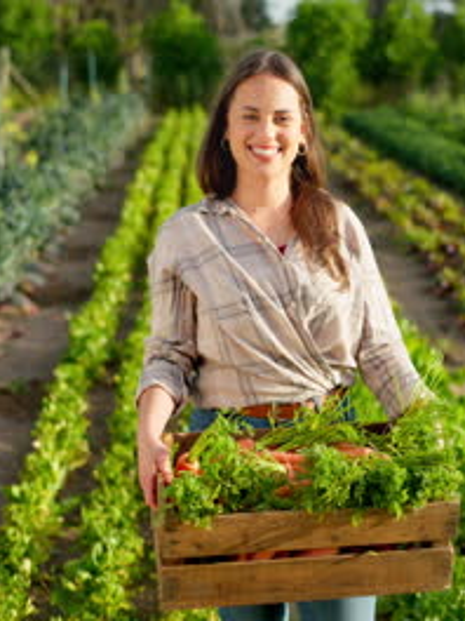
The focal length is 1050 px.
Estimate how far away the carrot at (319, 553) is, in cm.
183.9
